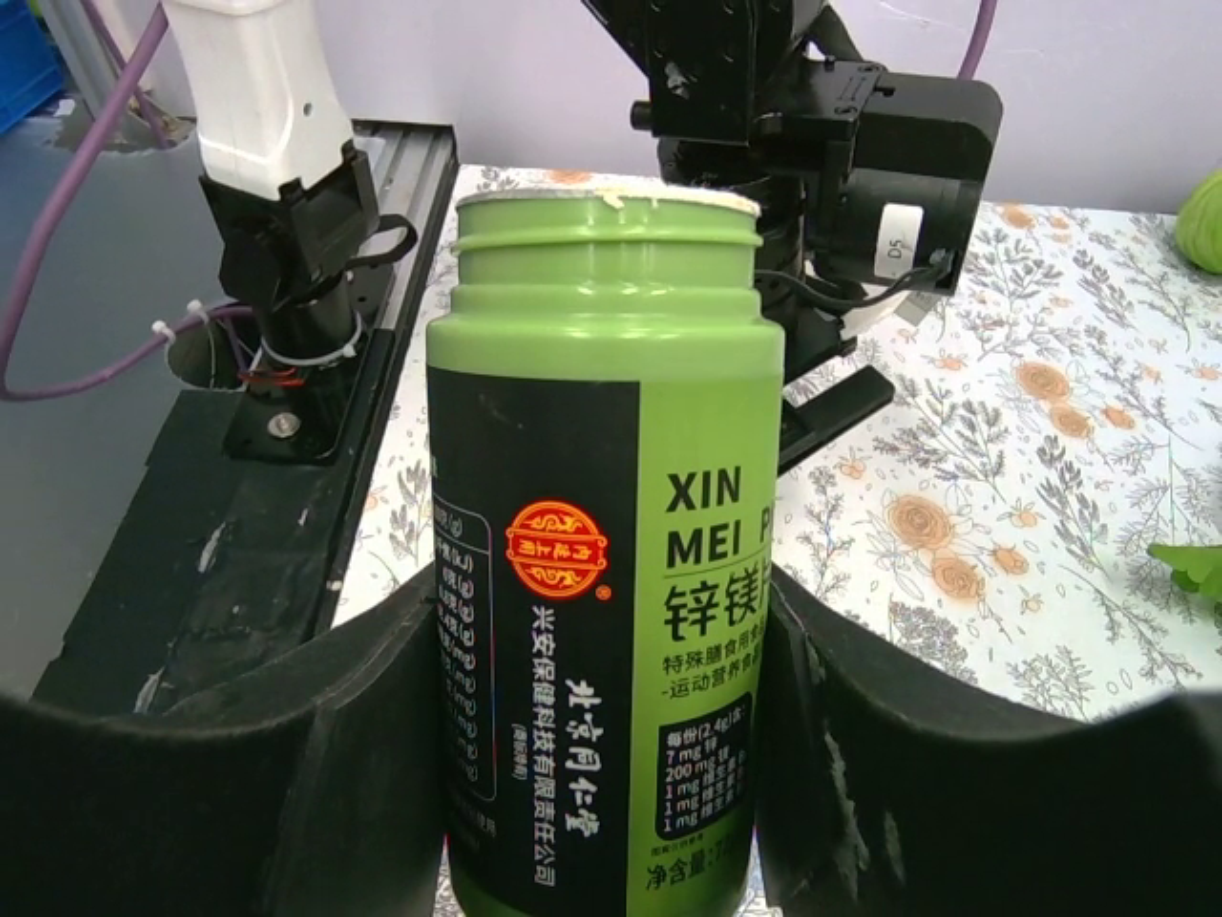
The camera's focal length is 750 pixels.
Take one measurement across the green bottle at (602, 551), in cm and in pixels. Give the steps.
Real size ≈ 4.4 cm
Endpoints: (436, 551), (768, 551)
Size in pixels = 768 - 436 = 332 px
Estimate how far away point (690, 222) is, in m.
0.085
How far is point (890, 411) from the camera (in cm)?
51.6
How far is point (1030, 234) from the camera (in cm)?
67.0
